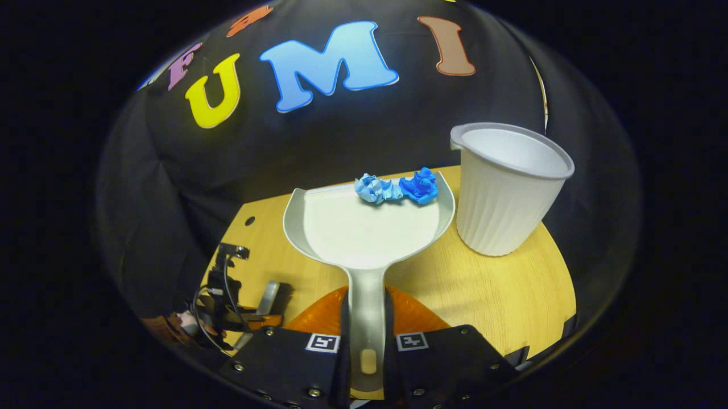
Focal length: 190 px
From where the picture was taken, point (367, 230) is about 19.1 centimetres away.
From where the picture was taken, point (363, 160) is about 49.8 centimetres away.
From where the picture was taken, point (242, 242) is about 51.7 centimetres away.
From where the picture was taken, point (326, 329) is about 8.1 centimetres away.
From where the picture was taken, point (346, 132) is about 42.5 centimetres away.
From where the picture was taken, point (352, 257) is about 17.8 centimetres away.
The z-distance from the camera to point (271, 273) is 40.0 centimetres.
